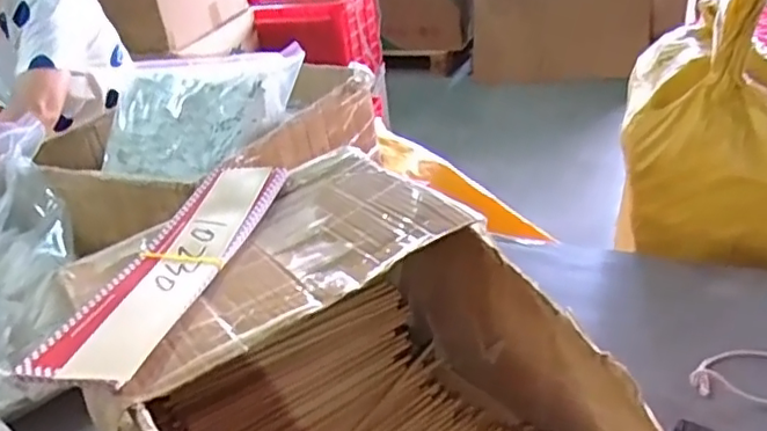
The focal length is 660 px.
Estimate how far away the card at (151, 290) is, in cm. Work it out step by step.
Edge pixels: (66, 380), (278, 167)
Real size ≈ 23.5 cm
Apparent size = √((278 - 66)² + (380 - 167)²) = 301 px
Depth = focal length · real size / apparent size = 660 · 23.5 / 301 = 51.5 cm
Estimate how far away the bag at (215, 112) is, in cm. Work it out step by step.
Edge pixels: (102, 169), (303, 52)
Real size ≈ 30.2 cm
Apparent size = √((303 - 102)² + (169 - 52)²) = 233 px
Depth = focal length · real size / apparent size = 660 · 30.2 / 233 = 85.5 cm
